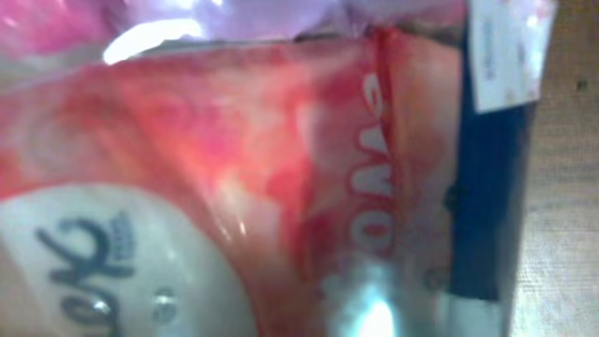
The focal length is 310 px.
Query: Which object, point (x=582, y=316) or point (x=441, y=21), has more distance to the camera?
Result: I'd go with point (x=582, y=316).
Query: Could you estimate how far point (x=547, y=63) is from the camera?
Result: Around 10.3 cm.
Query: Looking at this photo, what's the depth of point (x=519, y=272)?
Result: I'd estimate 11.7 cm.
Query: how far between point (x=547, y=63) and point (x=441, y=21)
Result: Just about 4.0 cm.
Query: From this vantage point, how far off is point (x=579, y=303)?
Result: I'd say 12.1 cm.
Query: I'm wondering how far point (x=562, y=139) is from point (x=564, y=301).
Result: Straight line: 6.6 cm.
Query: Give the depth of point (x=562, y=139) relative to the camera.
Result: I'd say 10.8 cm.
